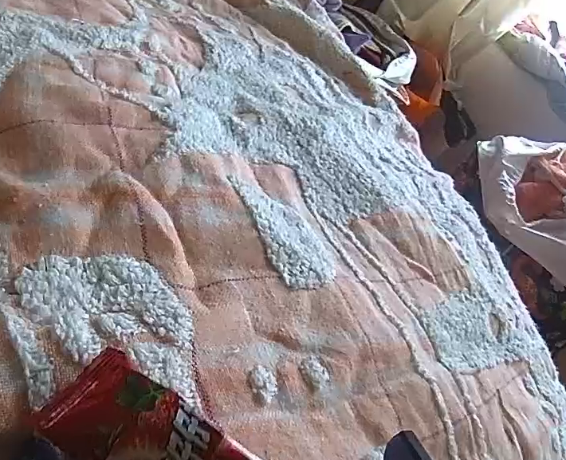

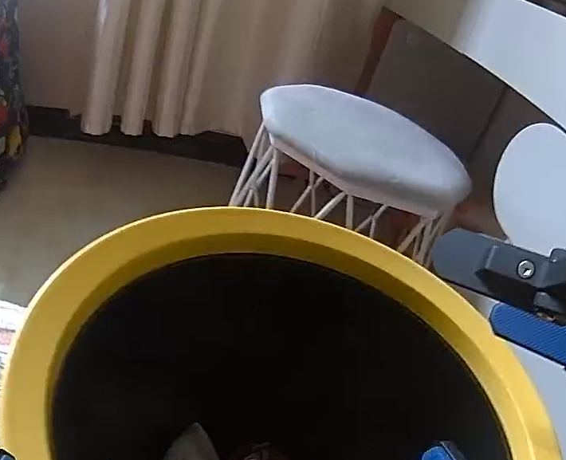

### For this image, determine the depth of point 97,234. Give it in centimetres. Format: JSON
{"answer_cm": 104.0}

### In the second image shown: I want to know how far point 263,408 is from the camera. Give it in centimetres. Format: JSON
{"answer_cm": 35.5}

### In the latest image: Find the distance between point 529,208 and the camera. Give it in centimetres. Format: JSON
{"answer_cm": 60.9}

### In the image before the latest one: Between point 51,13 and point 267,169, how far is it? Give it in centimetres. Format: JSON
{"answer_cm": 14.7}

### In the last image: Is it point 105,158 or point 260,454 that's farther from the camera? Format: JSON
{"answer": "point 105,158"}

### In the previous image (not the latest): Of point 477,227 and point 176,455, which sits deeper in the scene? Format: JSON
{"answer": "point 477,227"}

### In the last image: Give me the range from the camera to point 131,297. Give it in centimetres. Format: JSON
{"answer_cm": 23.8}

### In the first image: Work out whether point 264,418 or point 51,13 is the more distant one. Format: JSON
{"answer": "point 51,13"}

